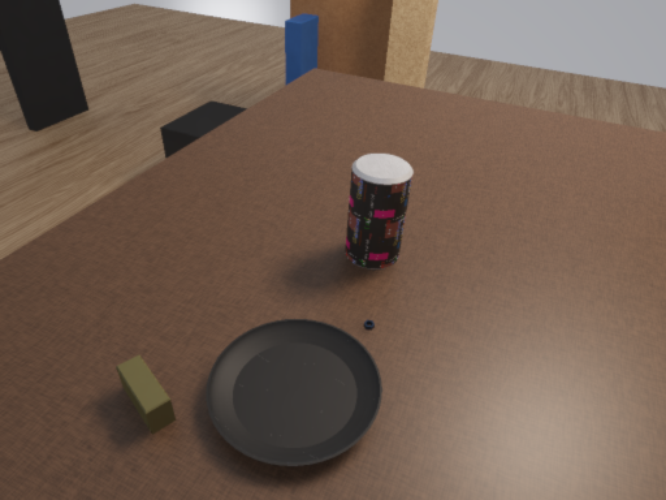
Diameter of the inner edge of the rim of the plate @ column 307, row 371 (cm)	14.7
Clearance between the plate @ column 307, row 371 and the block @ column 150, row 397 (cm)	2.6
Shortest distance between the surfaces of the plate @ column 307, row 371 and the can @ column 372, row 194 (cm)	11.1
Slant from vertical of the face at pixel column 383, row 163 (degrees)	90
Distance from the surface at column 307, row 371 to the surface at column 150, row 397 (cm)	13.5
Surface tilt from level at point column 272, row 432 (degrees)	0
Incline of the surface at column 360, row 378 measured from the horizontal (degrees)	24
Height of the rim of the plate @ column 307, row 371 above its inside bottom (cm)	1.2
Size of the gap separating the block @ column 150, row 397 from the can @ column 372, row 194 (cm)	25.5
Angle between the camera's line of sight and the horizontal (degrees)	37
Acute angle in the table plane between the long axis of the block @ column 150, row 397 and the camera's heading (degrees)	43
